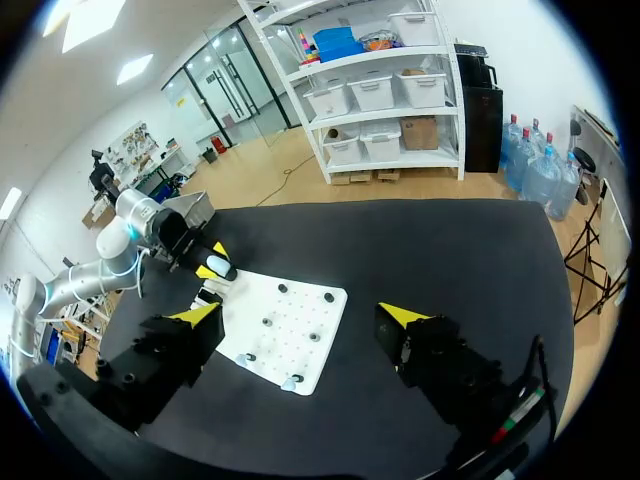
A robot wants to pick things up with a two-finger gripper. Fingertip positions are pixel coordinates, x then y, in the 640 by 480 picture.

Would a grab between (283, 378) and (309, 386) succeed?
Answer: Yes

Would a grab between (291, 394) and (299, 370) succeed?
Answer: Yes

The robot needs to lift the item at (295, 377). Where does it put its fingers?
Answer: [[283, 380], [309, 385]]

